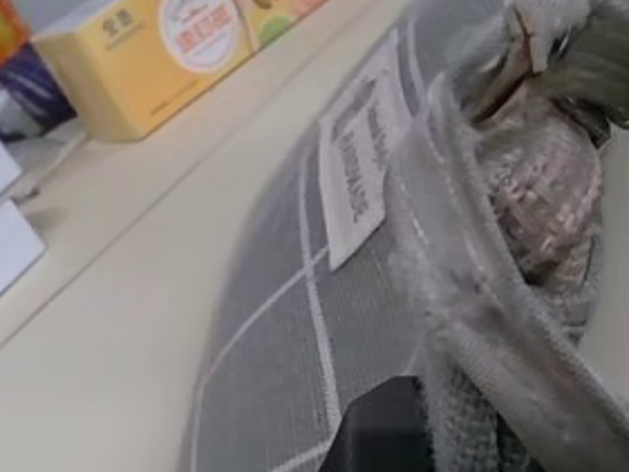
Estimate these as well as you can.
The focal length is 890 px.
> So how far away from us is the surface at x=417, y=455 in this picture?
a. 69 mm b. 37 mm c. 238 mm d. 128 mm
a
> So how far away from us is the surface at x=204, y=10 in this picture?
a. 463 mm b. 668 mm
a
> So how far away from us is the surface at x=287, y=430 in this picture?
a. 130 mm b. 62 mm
a
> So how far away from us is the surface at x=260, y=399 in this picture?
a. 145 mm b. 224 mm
a
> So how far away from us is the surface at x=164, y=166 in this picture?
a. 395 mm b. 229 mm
a
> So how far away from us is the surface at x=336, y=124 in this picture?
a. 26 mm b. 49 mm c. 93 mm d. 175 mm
d
